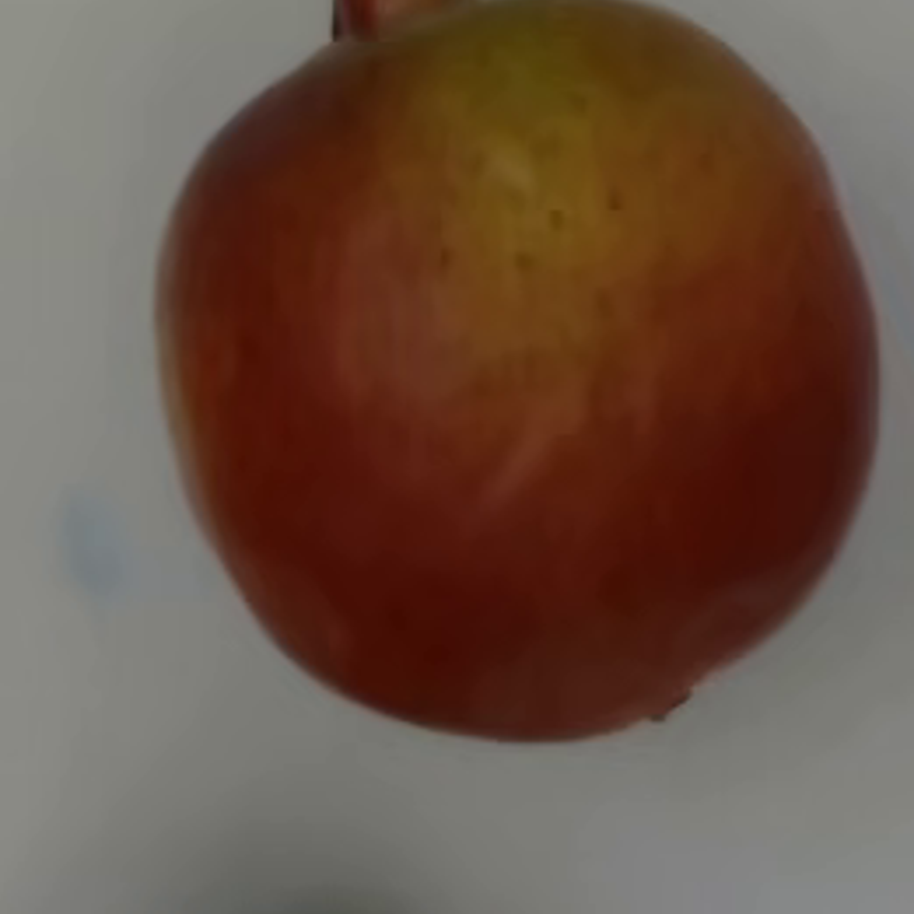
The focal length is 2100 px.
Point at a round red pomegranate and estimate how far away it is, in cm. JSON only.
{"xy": [523, 337], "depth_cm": 20.3}
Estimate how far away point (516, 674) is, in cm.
21.6
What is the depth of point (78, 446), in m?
0.267
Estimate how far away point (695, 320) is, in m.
0.207
